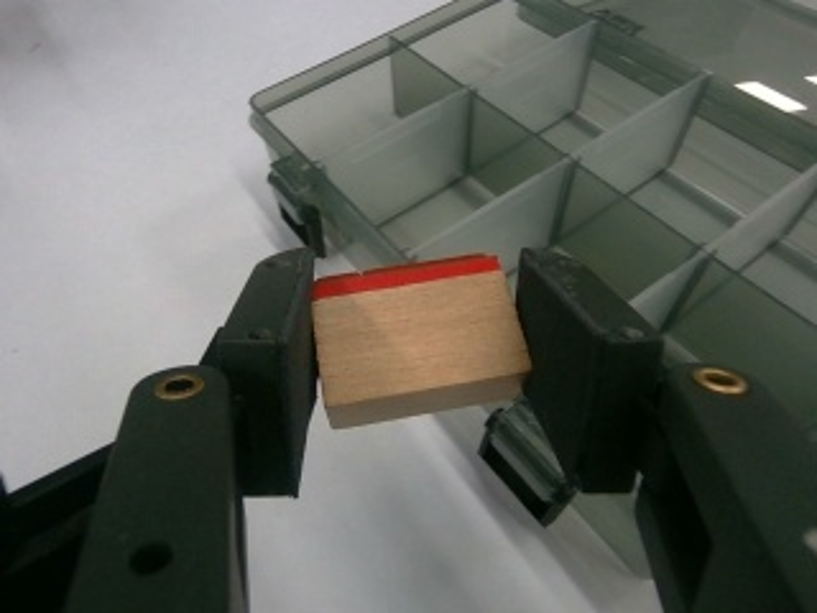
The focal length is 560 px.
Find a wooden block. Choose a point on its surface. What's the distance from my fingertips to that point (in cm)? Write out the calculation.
Where the fingertips would meet: pixel (420, 338), depth: about 11.2 cm
Wooden block: pixel (417, 325), depth: about 9.6 cm
Ahead = object depth - fingertip depth = 9.6 - 11.2 = -1.6 cm
Right of the fingertips: about -0.2 cm
Down from the fingertips: about -0.3 cm
Total distance = sqrt(ahead^2 + right^2 + down^2) = sqrt((-1.6)^2 + (-0.2)^2 + (-0.3)^2) = 1.6 cm
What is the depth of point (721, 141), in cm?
19.5
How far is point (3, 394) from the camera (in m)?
0.191
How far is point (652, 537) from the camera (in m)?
0.069
